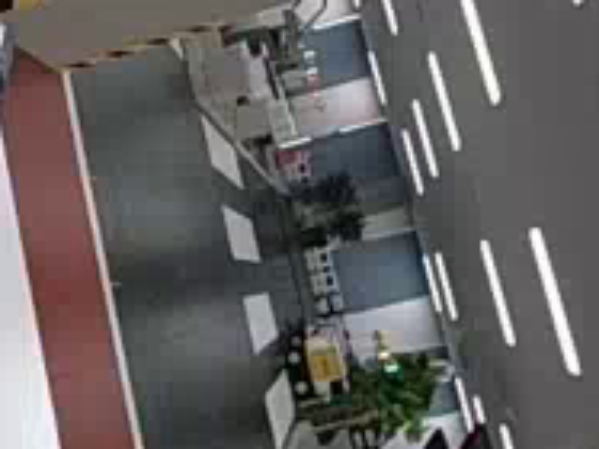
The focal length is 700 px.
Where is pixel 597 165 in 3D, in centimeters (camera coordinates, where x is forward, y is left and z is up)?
(468.0, -185.1, 38.1)

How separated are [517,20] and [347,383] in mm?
5353

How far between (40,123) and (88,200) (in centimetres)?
49.1

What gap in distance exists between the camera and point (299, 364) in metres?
9.254

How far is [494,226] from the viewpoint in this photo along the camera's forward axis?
8.050 meters

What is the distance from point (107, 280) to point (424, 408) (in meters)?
6.888

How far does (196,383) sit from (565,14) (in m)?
3.227

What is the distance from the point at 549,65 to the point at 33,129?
3.740 m

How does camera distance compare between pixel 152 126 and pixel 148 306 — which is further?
pixel 152 126

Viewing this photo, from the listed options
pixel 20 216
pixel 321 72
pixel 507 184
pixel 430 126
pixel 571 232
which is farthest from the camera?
pixel 321 72

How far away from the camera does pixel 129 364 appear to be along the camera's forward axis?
3174mm

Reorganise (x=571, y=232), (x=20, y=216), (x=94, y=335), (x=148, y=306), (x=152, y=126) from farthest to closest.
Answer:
1. (x=571, y=232)
2. (x=152, y=126)
3. (x=148, y=306)
4. (x=94, y=335)
5. (x=20, y=216)

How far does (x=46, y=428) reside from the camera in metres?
0.559

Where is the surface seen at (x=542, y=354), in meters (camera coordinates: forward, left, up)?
(7.499, -2.417, -1.302)

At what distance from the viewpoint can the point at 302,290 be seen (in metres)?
12.224

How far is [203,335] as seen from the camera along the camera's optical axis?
480.1 cm

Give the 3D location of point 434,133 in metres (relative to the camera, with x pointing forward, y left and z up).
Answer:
(9.610, -1.755, 1.231)

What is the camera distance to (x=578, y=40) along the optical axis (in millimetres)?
4439

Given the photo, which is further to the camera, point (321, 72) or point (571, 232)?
point (321, 72)

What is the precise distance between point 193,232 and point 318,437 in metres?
4.736

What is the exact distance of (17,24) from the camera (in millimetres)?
2499

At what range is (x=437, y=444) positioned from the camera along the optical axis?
6.641 metres

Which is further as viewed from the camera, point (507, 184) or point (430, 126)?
point (430, 126)
